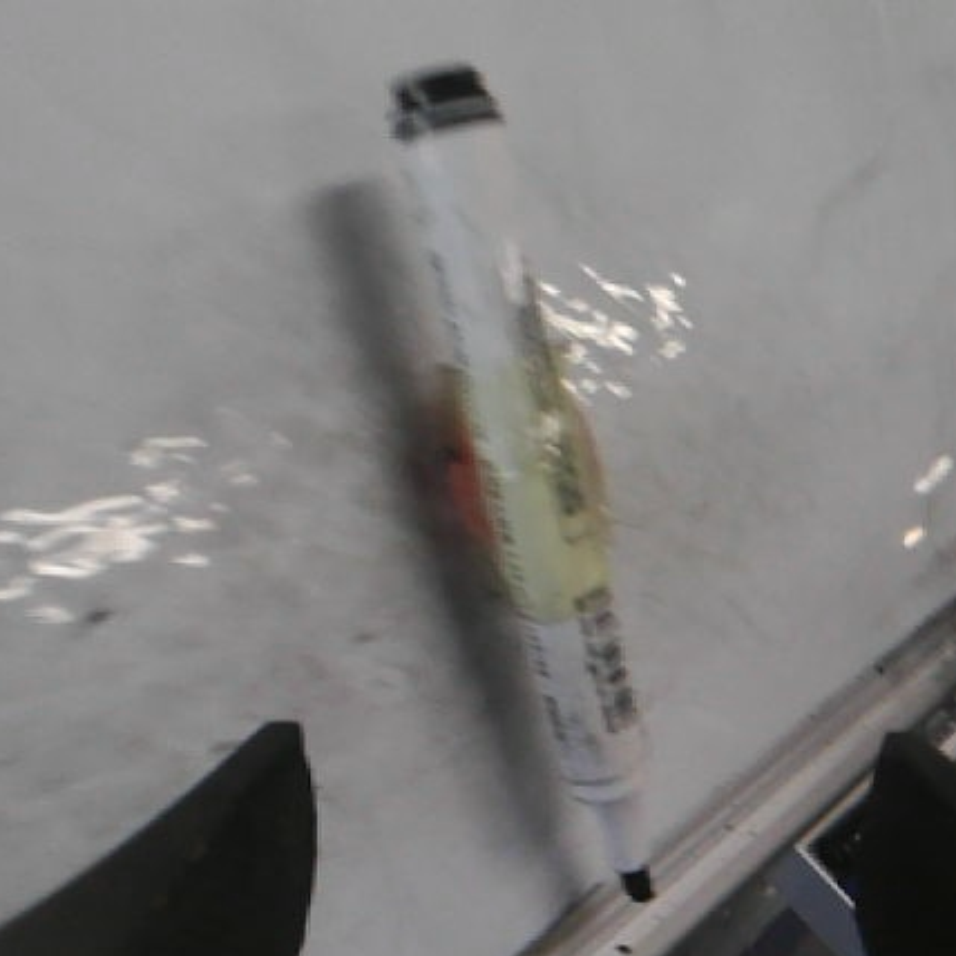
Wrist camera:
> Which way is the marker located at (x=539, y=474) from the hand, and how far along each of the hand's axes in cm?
left 0.8 / up 1.7 / forward 5.6
